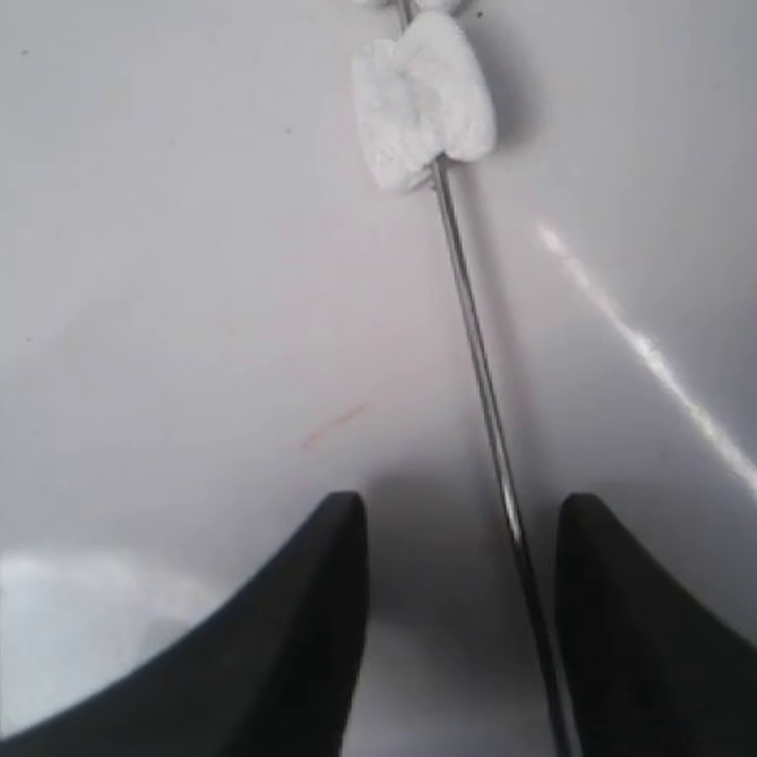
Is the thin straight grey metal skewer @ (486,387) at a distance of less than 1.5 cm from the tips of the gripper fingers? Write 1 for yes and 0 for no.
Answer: 0
